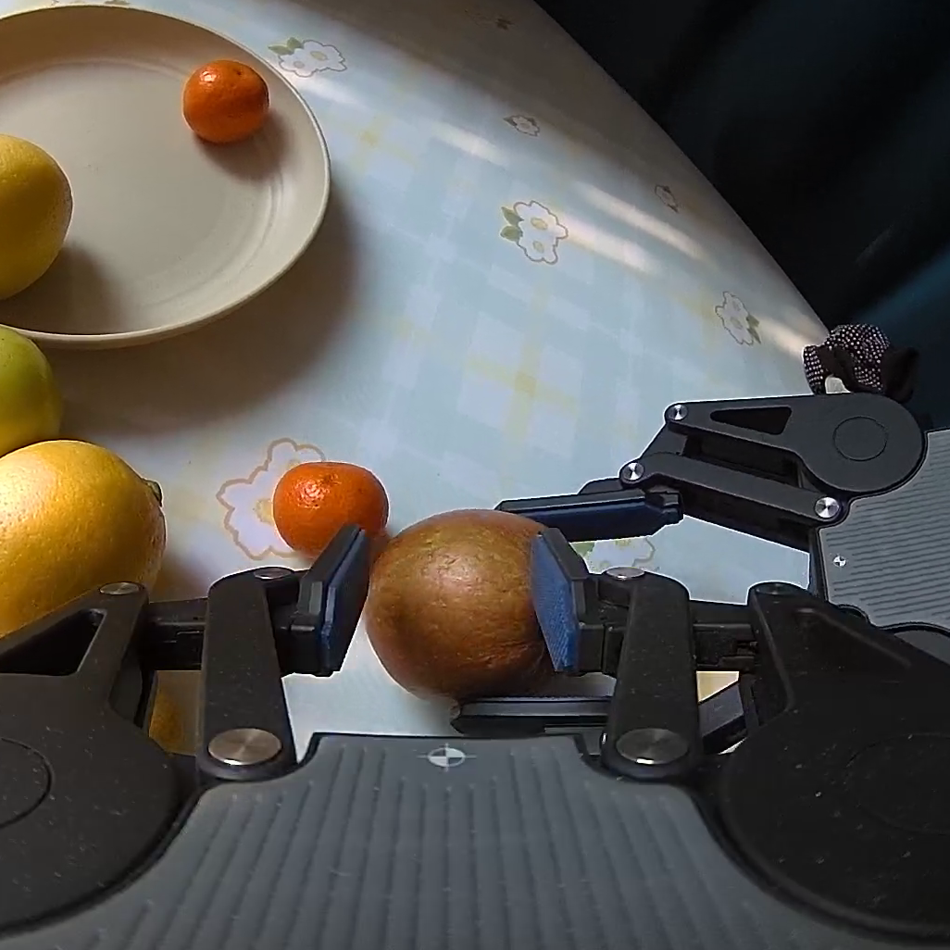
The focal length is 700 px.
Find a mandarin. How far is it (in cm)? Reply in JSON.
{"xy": [331, 505], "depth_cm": 19.5}
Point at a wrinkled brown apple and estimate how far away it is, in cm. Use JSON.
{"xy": [461, 607], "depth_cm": 15.2}
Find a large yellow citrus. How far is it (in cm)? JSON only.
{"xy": [50, 535], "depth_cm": 13.5}
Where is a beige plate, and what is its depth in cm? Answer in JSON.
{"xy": [240, 269], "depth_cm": 25.4}
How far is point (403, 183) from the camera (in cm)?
33.5
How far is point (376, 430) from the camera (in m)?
0.255
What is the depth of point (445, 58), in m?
0.425
